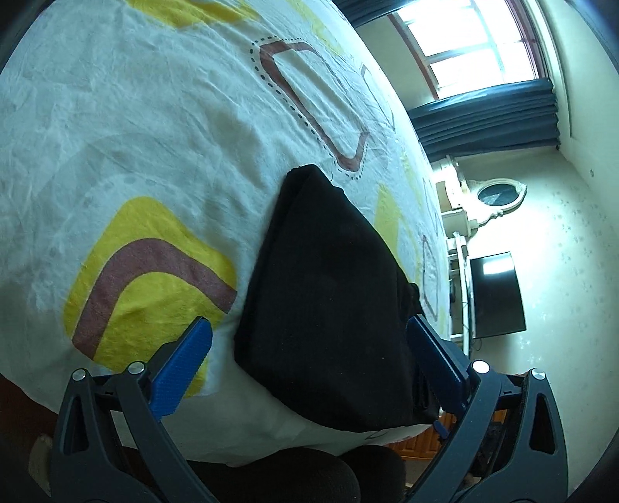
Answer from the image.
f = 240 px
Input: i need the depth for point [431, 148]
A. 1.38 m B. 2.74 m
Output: B.
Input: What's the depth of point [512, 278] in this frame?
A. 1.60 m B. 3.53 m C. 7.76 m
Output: A.
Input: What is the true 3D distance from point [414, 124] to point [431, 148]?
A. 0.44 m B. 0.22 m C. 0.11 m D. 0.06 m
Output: A.
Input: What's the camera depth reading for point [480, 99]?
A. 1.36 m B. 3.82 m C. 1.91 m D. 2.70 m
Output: C.
